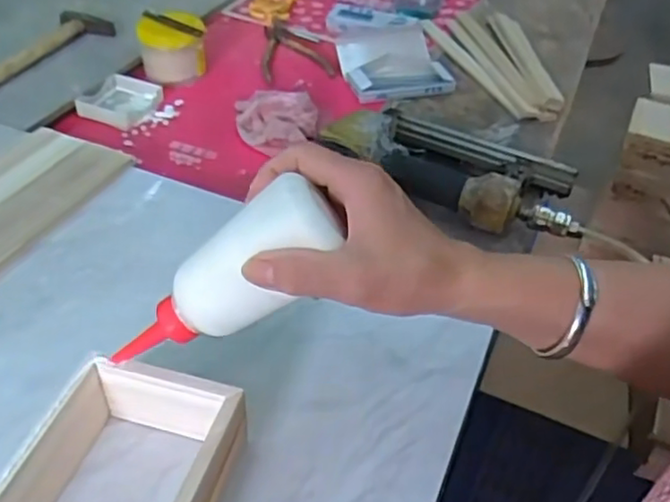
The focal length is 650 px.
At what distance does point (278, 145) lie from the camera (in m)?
0.693

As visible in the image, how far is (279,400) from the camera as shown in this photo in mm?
448

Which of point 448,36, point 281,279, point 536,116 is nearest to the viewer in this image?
point 281,279

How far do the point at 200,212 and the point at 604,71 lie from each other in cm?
228.4

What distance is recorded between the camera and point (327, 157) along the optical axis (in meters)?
0.363

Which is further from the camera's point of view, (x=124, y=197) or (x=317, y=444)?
(x=124, y=197)

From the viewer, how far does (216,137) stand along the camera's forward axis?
724 millimetres

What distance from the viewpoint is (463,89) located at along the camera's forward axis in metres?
0.810

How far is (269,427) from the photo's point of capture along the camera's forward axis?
43.2 cm

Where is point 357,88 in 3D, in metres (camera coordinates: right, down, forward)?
(0.028, -0.196, 0.785)

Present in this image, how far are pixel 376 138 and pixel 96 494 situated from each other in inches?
15.16

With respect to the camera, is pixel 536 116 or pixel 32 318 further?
pixel 536 116

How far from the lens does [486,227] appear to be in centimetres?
59.4

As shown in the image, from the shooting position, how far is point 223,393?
1.261 ft

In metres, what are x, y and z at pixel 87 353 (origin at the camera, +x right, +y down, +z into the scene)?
(-0.183, 0.076, 0.480)

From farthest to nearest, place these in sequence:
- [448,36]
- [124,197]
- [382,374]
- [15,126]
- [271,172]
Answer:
1. [448,36]
2. [15,126]
3. [124,197]
4. [382,374]
5. [271,172]

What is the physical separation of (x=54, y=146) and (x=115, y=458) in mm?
359

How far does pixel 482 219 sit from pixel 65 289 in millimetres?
358

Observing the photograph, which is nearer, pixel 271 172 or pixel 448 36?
pixel 271 172

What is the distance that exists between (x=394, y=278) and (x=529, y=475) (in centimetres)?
68.3

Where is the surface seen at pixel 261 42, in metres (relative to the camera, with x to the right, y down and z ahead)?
(-0.104, -0.293, 0.916)

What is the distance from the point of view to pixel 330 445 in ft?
1.403

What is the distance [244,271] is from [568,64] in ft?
2.333
